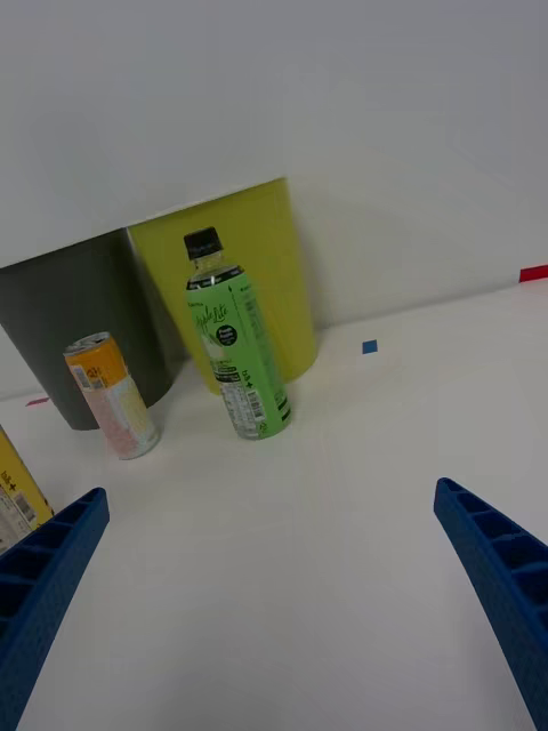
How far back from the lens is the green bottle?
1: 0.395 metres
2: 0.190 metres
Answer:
1
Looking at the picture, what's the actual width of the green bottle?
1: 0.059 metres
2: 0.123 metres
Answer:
1
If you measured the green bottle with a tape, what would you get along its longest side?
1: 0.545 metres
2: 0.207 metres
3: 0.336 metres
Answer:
2
